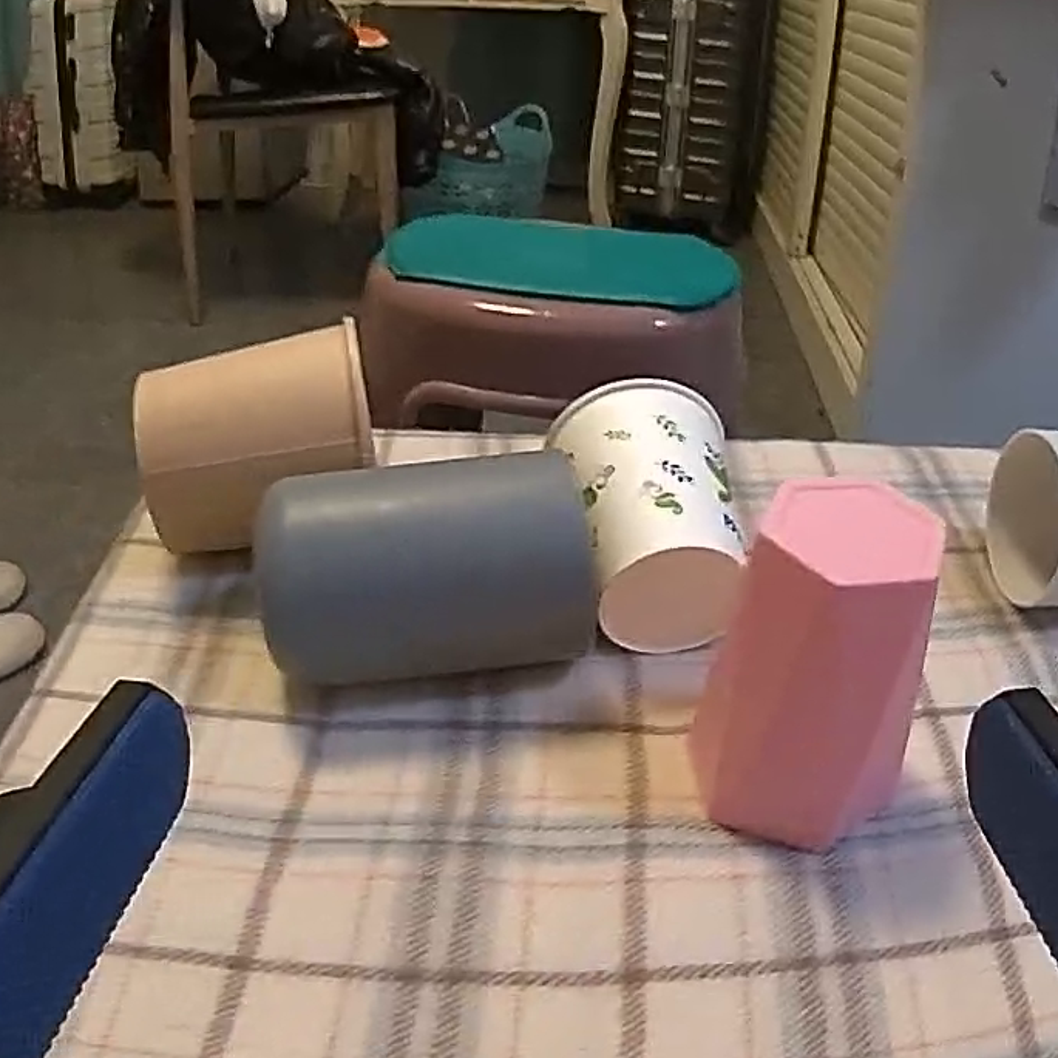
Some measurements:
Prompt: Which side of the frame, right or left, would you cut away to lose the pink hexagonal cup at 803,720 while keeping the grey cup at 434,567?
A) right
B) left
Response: A

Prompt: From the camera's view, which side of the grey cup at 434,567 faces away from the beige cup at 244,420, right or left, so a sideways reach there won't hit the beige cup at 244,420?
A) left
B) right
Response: B

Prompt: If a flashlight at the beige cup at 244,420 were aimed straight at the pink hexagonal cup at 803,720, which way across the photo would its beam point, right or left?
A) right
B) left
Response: A

